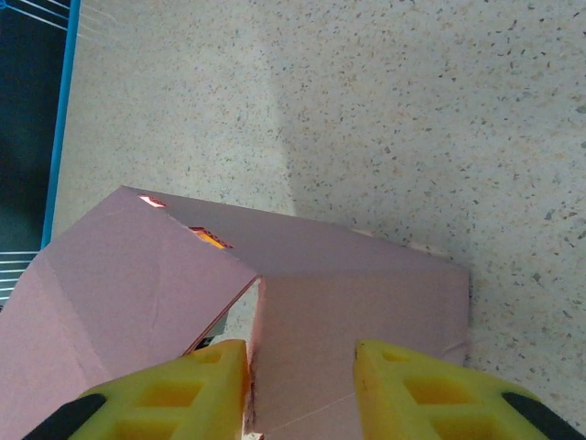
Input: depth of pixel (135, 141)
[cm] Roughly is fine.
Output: 45cm
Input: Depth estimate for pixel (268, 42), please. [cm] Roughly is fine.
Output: 31cm
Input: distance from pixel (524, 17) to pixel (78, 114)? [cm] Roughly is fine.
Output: 62cm
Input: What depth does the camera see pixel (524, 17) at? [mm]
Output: 189mm
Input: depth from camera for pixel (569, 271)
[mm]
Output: 173mm
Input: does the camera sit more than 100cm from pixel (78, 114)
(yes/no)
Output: No
